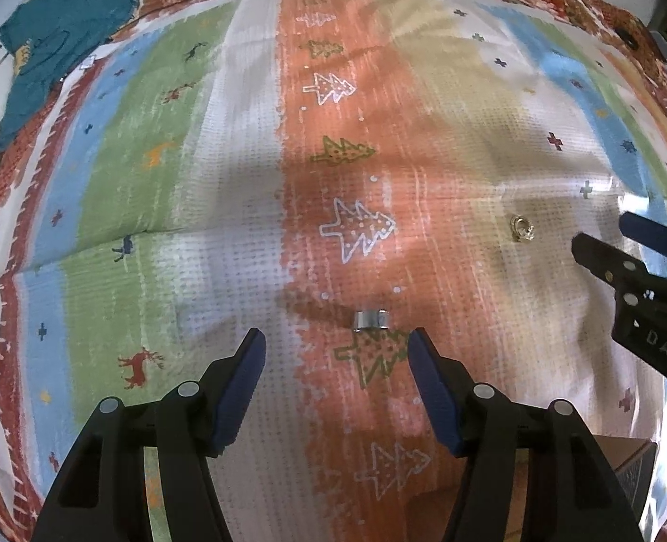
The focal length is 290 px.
[INFO] distance camera to the spot at 152,154: 7.3 inches
[INFO] the spot at 365,29 camera depth: 9.0 inches
[INFO] extra depth of the spot at 457,152 over the spot at 242,223: 0.9 inches
[INFO] further back: the spot at 523,237 or the spot at 387,110: the spot at 387,110
[INFO] viewer distance to the spot at 308,409: 5.3 inches
[INFO] real distance the spot at 457,152 to the spot at 365,29: 7.4 inches
